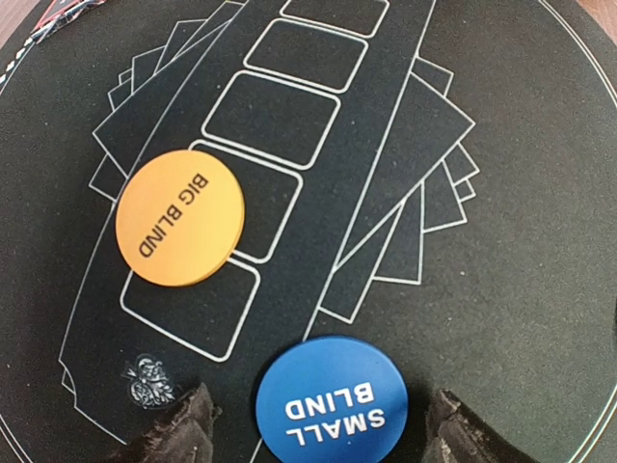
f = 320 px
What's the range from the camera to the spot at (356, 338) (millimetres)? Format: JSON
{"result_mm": 100}
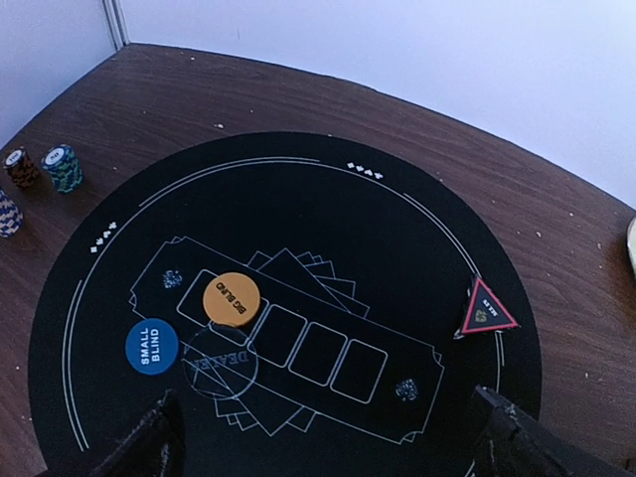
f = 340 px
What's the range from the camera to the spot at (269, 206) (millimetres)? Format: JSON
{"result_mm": 331}
